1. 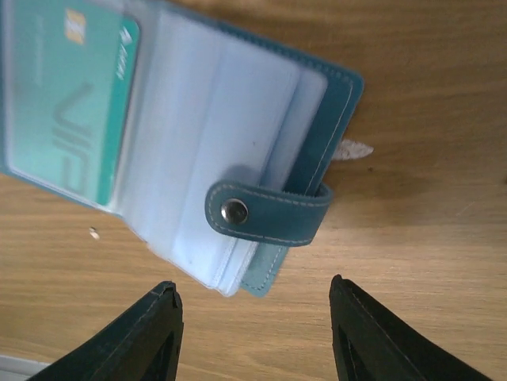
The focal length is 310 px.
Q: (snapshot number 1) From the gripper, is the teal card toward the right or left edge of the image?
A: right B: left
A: B
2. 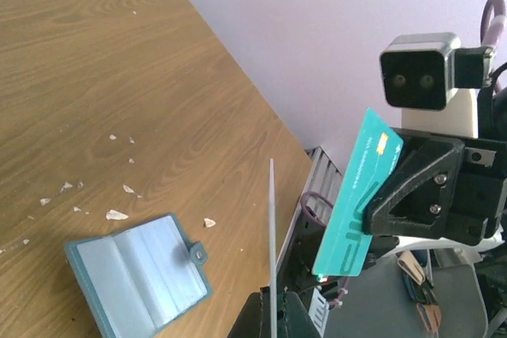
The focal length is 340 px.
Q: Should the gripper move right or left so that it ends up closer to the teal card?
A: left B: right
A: B
